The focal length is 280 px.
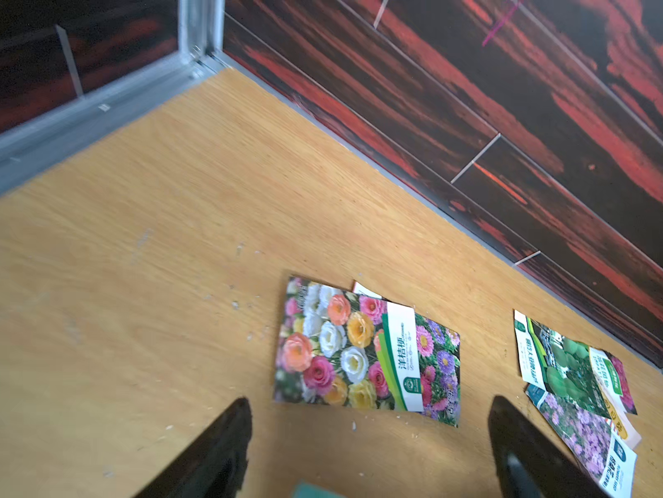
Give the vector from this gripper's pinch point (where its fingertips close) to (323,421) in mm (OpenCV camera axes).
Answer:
(-18, 107, 180)

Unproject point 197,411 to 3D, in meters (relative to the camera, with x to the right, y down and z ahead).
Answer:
(-0.110, 0.127, 0.246)

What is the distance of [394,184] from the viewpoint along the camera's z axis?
491 mm

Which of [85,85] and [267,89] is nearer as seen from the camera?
[85,85]

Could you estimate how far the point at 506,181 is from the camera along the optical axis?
17.13 inches

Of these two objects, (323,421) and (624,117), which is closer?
(323,421)

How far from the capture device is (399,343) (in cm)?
34.4

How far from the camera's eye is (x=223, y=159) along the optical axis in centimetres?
38.1

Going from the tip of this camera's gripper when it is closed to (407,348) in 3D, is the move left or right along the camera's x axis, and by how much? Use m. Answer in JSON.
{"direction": "right", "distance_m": 0.086}

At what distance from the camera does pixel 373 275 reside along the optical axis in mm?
381

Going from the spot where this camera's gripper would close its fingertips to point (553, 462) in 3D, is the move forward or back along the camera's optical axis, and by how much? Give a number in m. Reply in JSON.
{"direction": "back", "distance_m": 0.034}

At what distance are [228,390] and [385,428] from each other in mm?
163

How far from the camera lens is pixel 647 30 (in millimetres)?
266

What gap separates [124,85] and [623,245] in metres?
0.80

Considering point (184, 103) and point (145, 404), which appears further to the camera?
point (184, 103)

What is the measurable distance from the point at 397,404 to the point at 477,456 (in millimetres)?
120

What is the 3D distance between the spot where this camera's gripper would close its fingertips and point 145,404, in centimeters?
22.1

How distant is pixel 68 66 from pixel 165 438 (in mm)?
387

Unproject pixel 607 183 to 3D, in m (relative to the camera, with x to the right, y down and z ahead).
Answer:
(0.419, -0.094, 0.375)

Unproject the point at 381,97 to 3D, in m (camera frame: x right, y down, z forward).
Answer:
(0.082, -0.222, 0.434)

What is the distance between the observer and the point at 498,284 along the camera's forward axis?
474 mm

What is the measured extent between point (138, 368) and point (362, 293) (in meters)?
0.23

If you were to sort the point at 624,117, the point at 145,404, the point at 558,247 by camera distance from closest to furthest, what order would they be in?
1. the point at 145,404
2. the point at 624,117
3. the point at 558,247

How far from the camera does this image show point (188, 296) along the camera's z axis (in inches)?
11.31

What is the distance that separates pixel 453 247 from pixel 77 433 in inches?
19.17

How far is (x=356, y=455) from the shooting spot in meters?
0.27

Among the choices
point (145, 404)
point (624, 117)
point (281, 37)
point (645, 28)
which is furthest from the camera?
point (281, 37)
